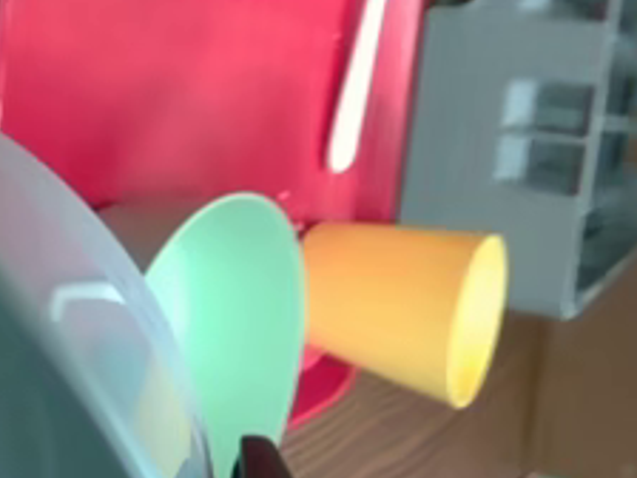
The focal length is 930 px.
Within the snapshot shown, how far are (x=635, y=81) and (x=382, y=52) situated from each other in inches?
21.60

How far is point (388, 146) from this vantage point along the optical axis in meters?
0.487

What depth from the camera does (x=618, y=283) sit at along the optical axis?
1051mm

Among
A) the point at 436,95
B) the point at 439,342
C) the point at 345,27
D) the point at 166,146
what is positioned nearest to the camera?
the point at 166,146

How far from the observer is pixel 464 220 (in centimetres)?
53.9

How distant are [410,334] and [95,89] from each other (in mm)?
178

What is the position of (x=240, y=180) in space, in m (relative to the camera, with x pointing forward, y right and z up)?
(0.368, -0.032, 0.024)

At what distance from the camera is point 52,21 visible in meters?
0.250

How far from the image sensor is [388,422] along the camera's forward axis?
601 millimetres

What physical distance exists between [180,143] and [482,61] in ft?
0.838

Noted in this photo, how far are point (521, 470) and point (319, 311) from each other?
73.0 cm

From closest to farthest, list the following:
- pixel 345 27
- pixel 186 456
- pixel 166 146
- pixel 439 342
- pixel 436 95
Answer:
pixel 186 456
pixel 166 146
pixel 439 342
pixel 345 27
pixel 436 95

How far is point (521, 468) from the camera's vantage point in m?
1.067

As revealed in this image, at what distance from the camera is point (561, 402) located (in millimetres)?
1105

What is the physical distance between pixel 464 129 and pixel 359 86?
0.115 metres

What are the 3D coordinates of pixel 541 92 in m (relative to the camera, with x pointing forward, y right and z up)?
(0.519, 0.121, 0.082)

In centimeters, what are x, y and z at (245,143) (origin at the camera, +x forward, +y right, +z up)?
(36.5, -3.0, 3.8)

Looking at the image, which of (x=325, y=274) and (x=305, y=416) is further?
(x=305, y=416)

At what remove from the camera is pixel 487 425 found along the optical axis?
875 mm

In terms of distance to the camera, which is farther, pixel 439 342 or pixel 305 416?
pixel 305 416

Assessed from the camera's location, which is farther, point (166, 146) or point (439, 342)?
point (439, 342)

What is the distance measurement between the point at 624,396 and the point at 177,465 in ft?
3.500

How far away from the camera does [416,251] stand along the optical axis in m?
0.399
